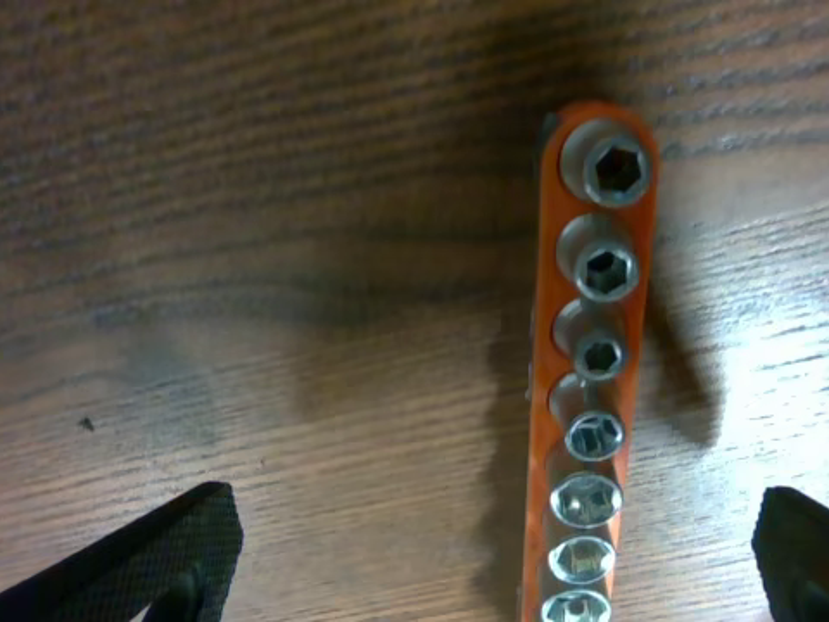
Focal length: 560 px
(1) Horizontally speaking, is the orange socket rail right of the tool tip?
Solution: Yes
